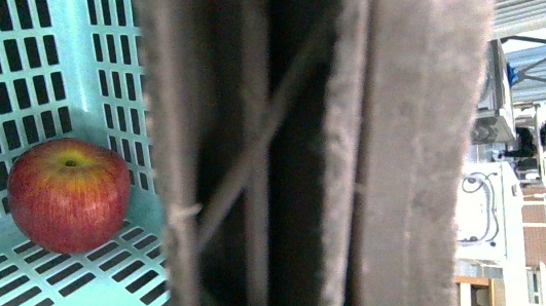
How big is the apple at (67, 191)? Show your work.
Real size: about 7.6 cm
Edges: (59, 253), (75, 139)
Apparent size = sqrt((75 - 59)^2 + (253 - 139)^2) = 115 px
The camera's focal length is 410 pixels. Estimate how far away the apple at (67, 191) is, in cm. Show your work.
Distance from the camera = focal length * real size / apparent size = 410 * 7.6 / 115 = 27.1 cm
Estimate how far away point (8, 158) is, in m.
0.284
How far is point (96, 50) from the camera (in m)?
0.291
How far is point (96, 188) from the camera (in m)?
0.266
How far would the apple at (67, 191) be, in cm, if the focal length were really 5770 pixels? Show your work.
Distance from the camera = focal length * real size / apparent size = 5770 * 7.6 / 115 = 381.3 cm
